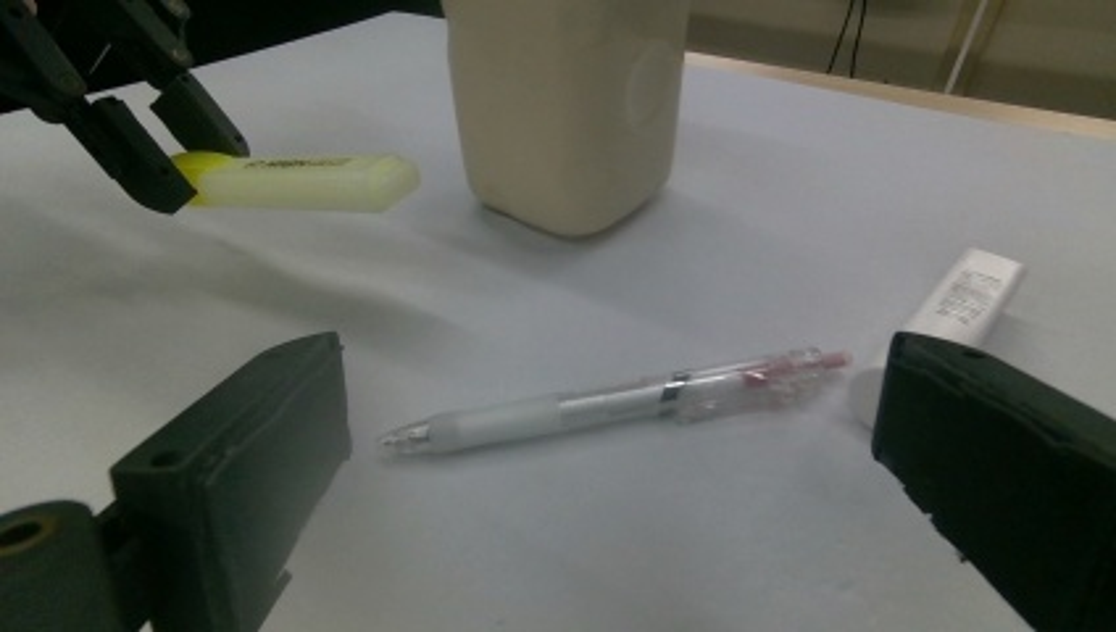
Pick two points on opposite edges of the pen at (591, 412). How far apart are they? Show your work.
Real size ~ 14.3 cm
Edges: (386, 449), (832, 370)
Apparent size = sqrt((832 - 386)**2 + (449 - 370)**2) = 453 px
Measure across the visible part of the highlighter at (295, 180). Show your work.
Real size ~ 1.8 cm
Edges: (295, 209), (296, 159)
Apparent size = sqrt((296 - 295)**2 + (209 - 159)**2) = 50 px
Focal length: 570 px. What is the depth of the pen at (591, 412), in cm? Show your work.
Distance from the camera = focal length * real size / apparent size = 570 * 14.3 / 453 = 18.0 cm
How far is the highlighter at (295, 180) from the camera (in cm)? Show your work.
Distance from the camera = focal length * real size / apparent size = 570 * 1.8 / 50 = 20.5 cm
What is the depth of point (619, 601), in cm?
13.6
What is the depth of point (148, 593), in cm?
5.8
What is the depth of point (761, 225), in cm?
26.0
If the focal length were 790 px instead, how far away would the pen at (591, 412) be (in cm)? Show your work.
Distance from the camera = focal length * real size / apparent size = 790 * 14.3 / 453 = 24.9 cm
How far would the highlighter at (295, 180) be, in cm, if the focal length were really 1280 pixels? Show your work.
Distance from the camera = focal length * real size / apparent size = 1280 * 1.8 / 50 = 46.1 cm
